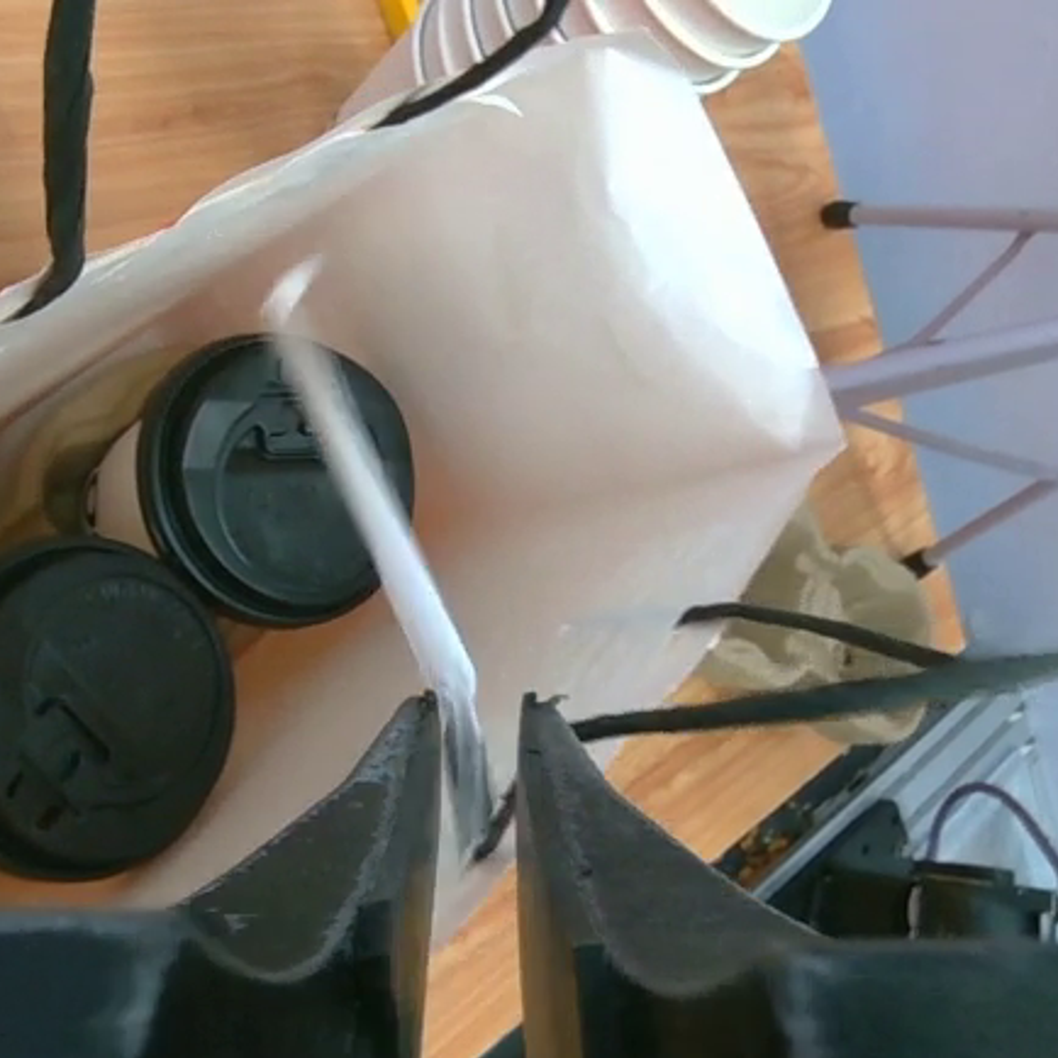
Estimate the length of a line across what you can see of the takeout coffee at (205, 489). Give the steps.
Real span ≈ 7.4 cm
Edges: (158, 384), (266, 624)
Span in pixels = √((266 - 158)² + (624 - 384)²) = 263 px
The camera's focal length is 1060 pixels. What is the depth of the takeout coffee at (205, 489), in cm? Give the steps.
Distance = focal length · real span / span in pixels = 1060 · 7.4 / 263 = 29.8 cm
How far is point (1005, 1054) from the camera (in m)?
0.031
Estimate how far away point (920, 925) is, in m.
0.578
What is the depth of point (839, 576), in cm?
58.2
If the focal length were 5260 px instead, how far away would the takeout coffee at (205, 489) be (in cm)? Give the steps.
Distance = focal length · real span / span in pixels = 5260 · 7.4 / 263 = 148.0 cm
